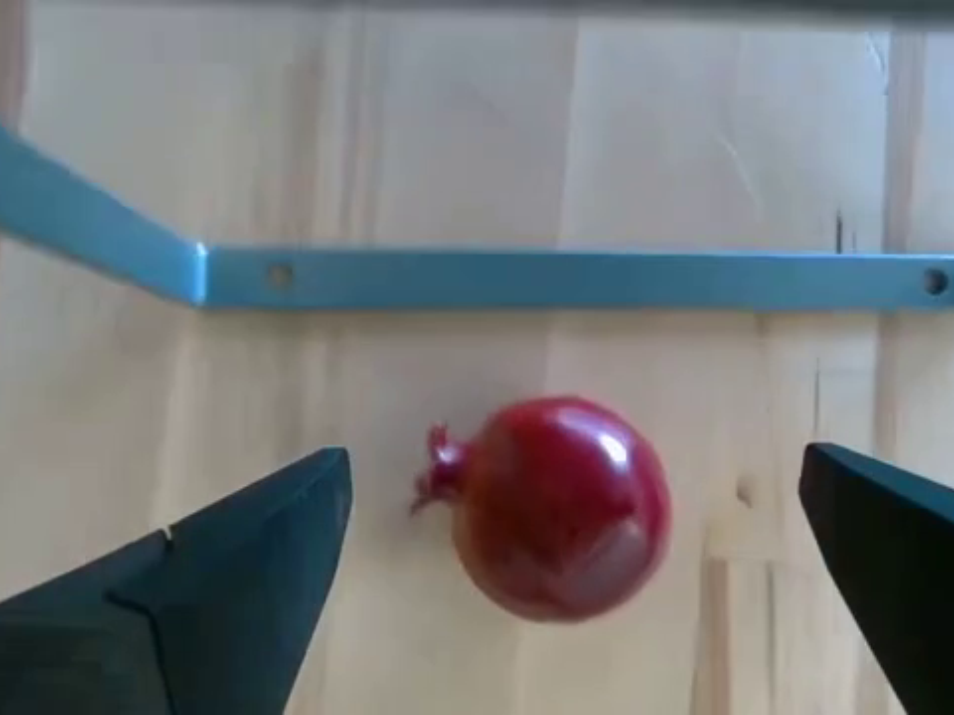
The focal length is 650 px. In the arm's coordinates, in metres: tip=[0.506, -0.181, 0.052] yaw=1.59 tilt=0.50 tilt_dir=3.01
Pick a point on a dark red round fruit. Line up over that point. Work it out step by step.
Dark red round fruit: at (555, 505)
Going straight down, the gripper lands at: (577, 465)
Offset right in the image ≈ -0.004 m
Offset up in the image ≈ -0.008 m
Image right, in the arm's axes = (cos(yaw), sin(yaw)) = (cos(1.59), sin(1.59)) = (-0.019, 1.000)
Image up, in the arm's axes = (-sin(yaw), cos(yaw)) = (-1.000, -0.019)
Move = offset right × image right + offset up × image up = -0.004 × (-0.019, 1.000) + (-0.008) × (-1.000, -0.019) = (0.008, -0.004) m
Target = tip + move = (0.506, -0.181) + (0.008, -0.004) = (0.514, -0.185) m
Distance to move = √(0.008² + (-0.004)²) = 0.009 m
Lined up to begin with (within 0.02 m)? 0.009 < 0.02, so yes
